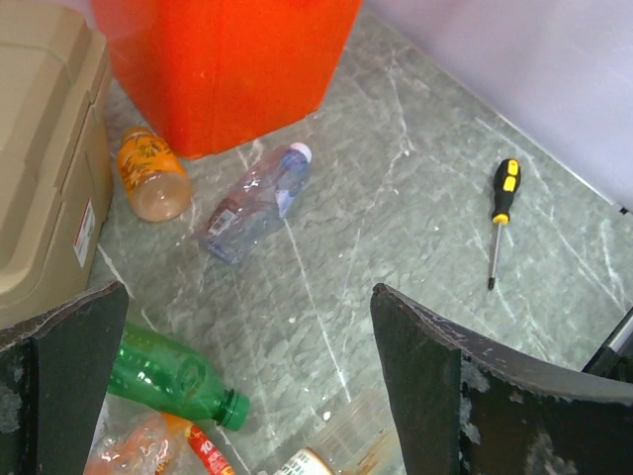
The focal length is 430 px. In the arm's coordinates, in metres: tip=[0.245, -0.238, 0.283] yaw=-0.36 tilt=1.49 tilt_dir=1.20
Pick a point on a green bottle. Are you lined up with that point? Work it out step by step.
Green bottle: at (165, 376)
Where the gripper would land, going straight down: (208, 434)
Error right in the image ≈ -0.039 m
Error up in the image ≈ 0.031 m
Image right, in the arm's axes = (cos(yaw), sin(yaw)) = (cos(-0.36), sin(-0.36)) = (0.936, -0.352)
Image up, in the arm's axes = (-sin(yaw), cos(yaw)) = (0.352, 0.936)
Move = error right × image right + error up × image up = -0.039 × (0.936, -0.352) + 0.031 × (0.352, 0.936) = (-0.026, 0.043) m
Target = tip + move = (0.245, -0.238) + (-0.026, 0.043) = (0.219, -0.195) m
Distance to move = √((-0.026)² + 0.043²) = 0.050 m
Lined up (within 0.02 m)? 0.050 ≥ 0.02, so no
